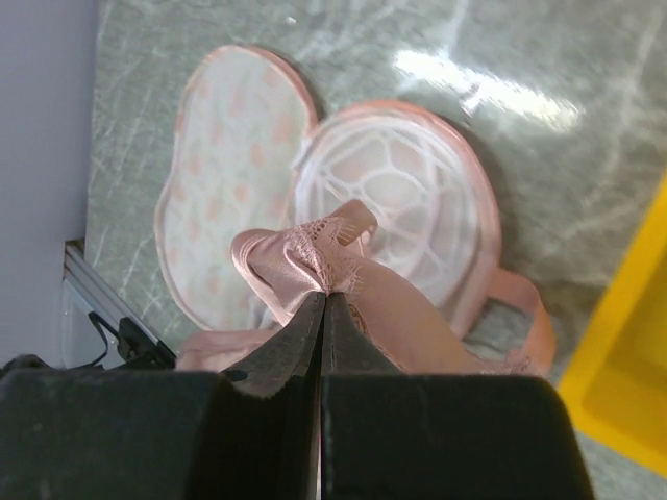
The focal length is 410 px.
Input: What's the camera's distance to the point at (250, 85)? A rough figure will do.
Output: 38 centimeters
Input: Give the range difference of the point at (468, 195) relative to the point at (293, 346). A rough figure will do.
Output: 17 centimeters
Input: So how far away from us is the point at (202, 315) in this picture? A rough figure will do.
Output: 48 centimeters
Input: Distance from camera: which is greater, the point at (359, 265) or the point at (125, 202)?
Output: the point at (125, 202)
Input: Estimate depth: the point at (98, 304). A rough figure will do.
Output: 65 centimeters
Input: If you stretched a string from the point at (250, 85) straight to the point at (125, 202), how long would it be? A rough figure will do.
Output: 29 centimeters
